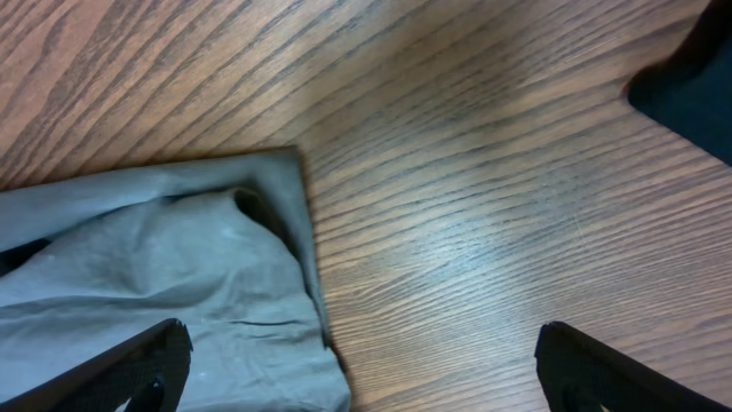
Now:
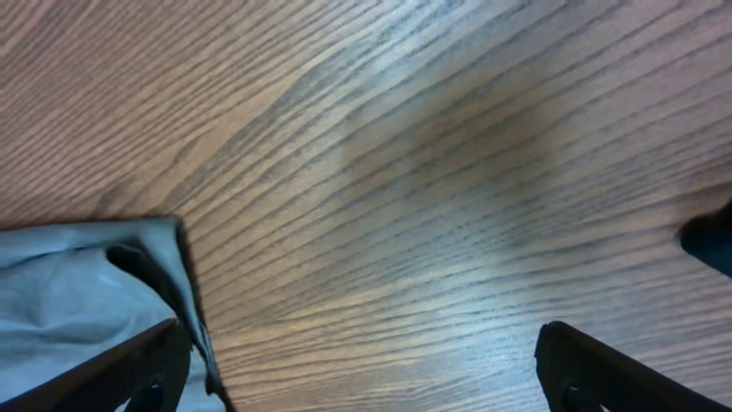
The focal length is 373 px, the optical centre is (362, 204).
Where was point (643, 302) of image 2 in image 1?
[587, 173]
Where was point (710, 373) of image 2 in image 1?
[648, 240]
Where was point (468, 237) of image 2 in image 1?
[400, 116]
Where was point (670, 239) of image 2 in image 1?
[617, 97]
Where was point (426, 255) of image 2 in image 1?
[356, 142]
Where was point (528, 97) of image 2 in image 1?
out of view
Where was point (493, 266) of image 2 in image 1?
[430, 147]
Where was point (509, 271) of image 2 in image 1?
[448, 152]
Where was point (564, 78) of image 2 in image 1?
out of view
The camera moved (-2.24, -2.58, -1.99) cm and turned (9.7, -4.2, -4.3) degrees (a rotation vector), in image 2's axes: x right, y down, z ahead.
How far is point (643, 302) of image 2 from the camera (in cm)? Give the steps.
Same point in image 1: (587, 173)
Lens distortion: small
Without the rotation = (587, 173) rotated by (-9.7, 4.2, 4.3) degrees = (627, 255)
Shift in y = 255 - 302 = -47 px
Pixels from centre = 255 - 204 = 51 px
Depth = (focal length × move down - pixels from centre × move ahead) / shift = (373 × (-2.58) - 51 × (-1.99)) / (-47) = (-962.34 - (-101.49)) / (-47) = -860.85 / (-47) = 18.3 cm
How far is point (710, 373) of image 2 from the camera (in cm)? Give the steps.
Same point in image 1: (648, 240)
Lens distortion: small
Without the rotation = (648, 240) rotated by (-9.7, 4.2, 4.3) degrees = (700, 335)
Shift in y = 335 - 373 = -38 px
Pixels from centre = 335 - 204 = 131 px
Depth = (focal length × move down - pixels from centre × move ahead) / shift = (373 × (-2.58) - 131 × (-1.99)) / (-38) = (-962.34 - (-260.69)) / (-38) = -701.65 / (-38) = 18.5 cm
